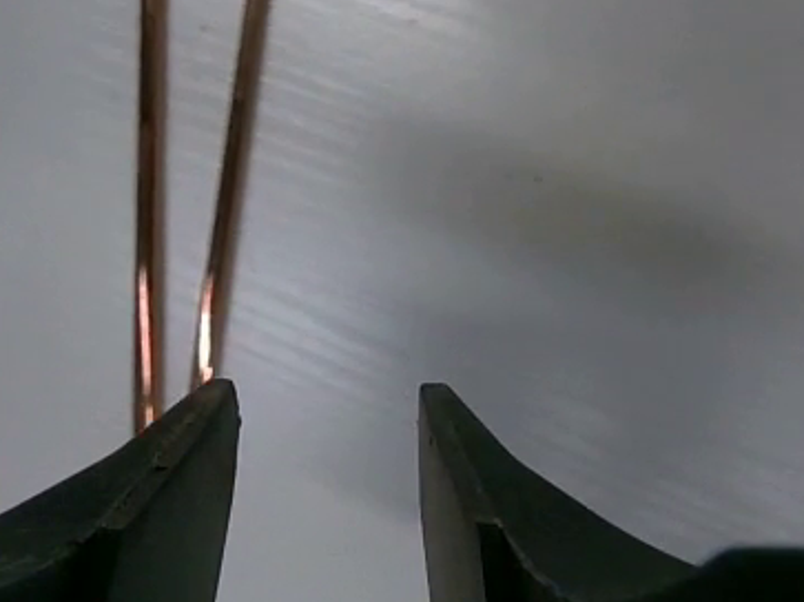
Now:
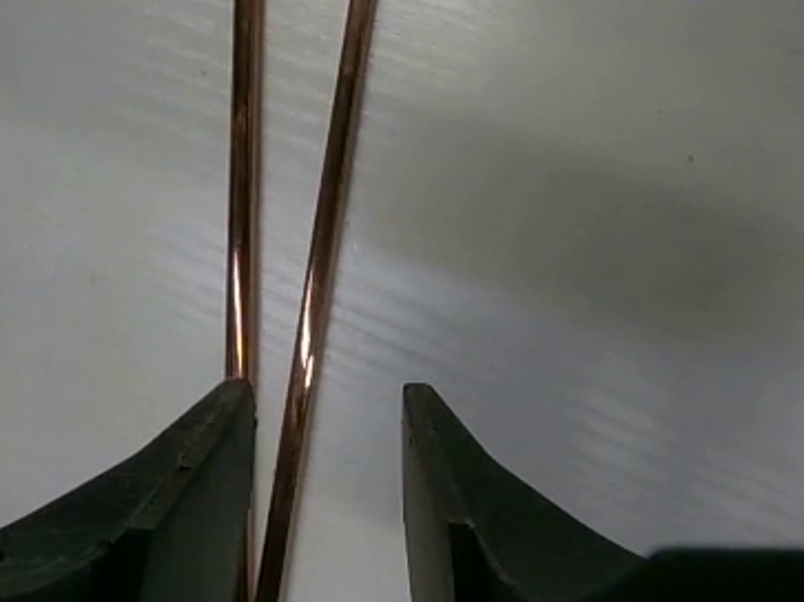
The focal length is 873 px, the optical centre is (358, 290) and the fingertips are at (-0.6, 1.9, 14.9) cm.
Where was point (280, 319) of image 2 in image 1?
[182, 319]
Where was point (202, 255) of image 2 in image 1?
[112, 260]
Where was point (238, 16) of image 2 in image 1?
[143, 46]
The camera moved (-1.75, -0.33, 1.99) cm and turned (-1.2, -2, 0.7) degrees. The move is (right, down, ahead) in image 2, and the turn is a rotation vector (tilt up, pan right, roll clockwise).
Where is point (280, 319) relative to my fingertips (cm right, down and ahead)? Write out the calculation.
Same point in image 1: (182, 319)
Lens distortion: small
With the camera's turn undone = (182, 319) rotated by (1.2, 2, -0.7) degrees = (214, 303)
Disparity in x = 214 - 280 = -66 px
Pixels from centre = 214 - 358 = -144 px
Depth = (focal length * move right - pixels from centre * move ahead) / disparity = (873 * (-1.75) - (-144) * 1.99) / (-66) = (-1527.75 - (-286.56)) / (-66) = -1241.19 / (-66) = 18.8 cm
Right of the camera = (x - centre x) * depth / focal length = (280 - 358) * 18.8 / 873 = -1.7 cm
Down from the camera = (y - centre y) * depth / focal length = (319 - 290) * 18.8 / 873 = 0.6 cm
Offset = (right, down, depth) - fingertips = (-1.7, 0.6, 18.8) - (-0.6, 1.9, 14.9) = (-1.1, -1.3, 3.9) cm
If I closed now, would that point be between the fingertips? no
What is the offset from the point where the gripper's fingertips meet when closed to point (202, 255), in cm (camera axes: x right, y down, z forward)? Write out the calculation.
Same point in image 1: (112, 260)
Lens distortion: small
With the camera's turn undone = (112, 260) rotated by (1.2, 2, -0.7) degrees = (144, 245)
Disparity in x = 144 - 202 = -58 px
Pixels from centre = 144 - 358 = -214 px
Depth = (focal length * move right - pixels from centre * move ahead) / disparity = (873 * (-1.75) - (-214) * 1.99) / (-58) = (-1527.75 - (-425.86)) / (-58) = -1101.89 / (-58) = 19.0 cm
Right of the camera = (x - centre x) * depth / focal length = (202 - 358) * 19.0 / 873 = -3.4 cm
Down from the camera = (y - centre y) * depth / focal length = (255 - 290) * 19.0 / 873 = -0.8 cm
Offset = (right, down, depth) - fingertips = (-3.4, -0.8, 19.0) - (-0.6, 1.9, 14.9) = (-2.8, -2.7, 4.1) cm
If I closed now, would that point be between the fingertips? no
